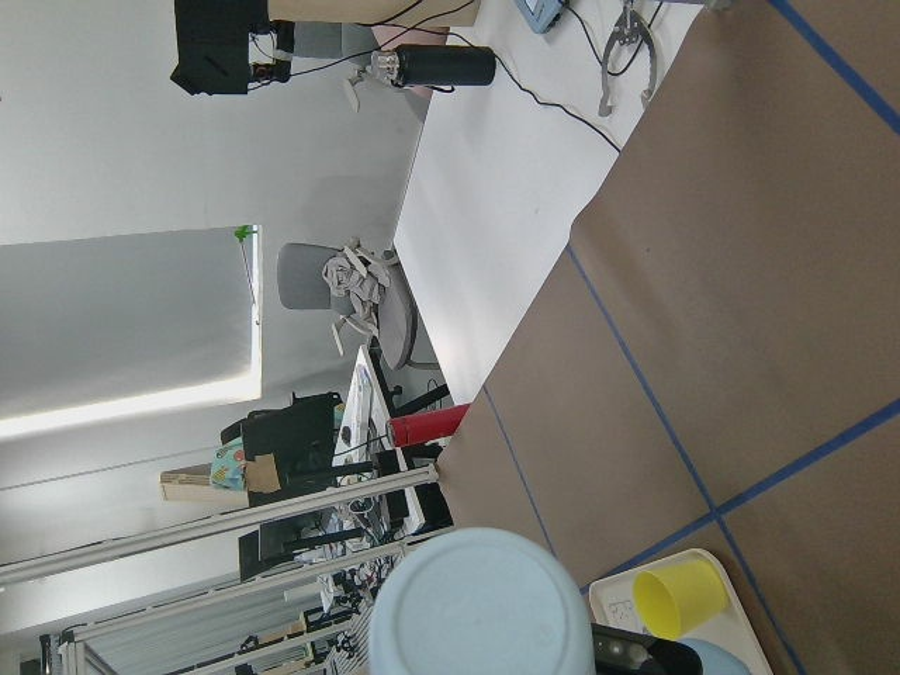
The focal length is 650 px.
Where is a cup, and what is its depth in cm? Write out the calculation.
Position in the image: (679, 596)
Endpoints: (639, 615), (719, 575)
Span in pixels = sqrt((719 - 639)^2 + (615 - 575)^2) = 89 px
True span: about 9.9 cm
Distance from the camera = focal length * true span / span in pixels = 650 * 9.9 / 89 = 72.3 cm
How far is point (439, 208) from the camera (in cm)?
155.8
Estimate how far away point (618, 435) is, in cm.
87.5
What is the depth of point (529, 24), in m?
1.051
